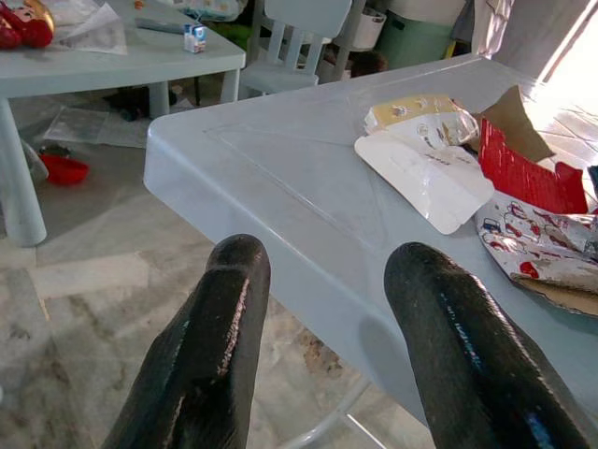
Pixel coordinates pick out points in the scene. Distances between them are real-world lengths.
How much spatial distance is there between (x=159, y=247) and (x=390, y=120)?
97.4cm

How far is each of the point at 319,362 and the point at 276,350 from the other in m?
0.115

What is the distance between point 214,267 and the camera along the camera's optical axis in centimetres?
7.9

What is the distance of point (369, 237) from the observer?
0.213m

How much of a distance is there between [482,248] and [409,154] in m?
0.076

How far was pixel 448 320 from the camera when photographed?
0.227 ft

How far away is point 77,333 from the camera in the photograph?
885 mm

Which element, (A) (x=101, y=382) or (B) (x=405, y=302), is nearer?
(B) (x=405, y=302)

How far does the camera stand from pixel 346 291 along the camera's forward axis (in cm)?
17.9

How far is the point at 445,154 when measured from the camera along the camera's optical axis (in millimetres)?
260

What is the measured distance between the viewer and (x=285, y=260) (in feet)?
0.637

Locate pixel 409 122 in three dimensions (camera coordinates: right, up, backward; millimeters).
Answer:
(80, 73, -280)

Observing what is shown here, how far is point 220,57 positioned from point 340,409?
973 mm

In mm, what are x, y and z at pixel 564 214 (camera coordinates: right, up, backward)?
(188, 5, -269)

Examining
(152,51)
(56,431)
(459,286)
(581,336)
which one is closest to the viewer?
(459,286)

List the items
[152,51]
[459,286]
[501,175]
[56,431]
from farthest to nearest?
[152,51] → [56,431] → [501,175] → [459,286]

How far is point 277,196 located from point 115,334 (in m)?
0.857

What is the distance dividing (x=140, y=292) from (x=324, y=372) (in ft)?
1.711

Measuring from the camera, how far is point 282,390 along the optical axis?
897 millimetres

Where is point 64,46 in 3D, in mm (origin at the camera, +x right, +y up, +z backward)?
(-574, 424, -919)

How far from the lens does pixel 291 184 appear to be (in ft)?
0.762

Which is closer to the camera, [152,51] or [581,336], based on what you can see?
[581,336]

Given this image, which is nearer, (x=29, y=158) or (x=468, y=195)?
(x=468, y=195)
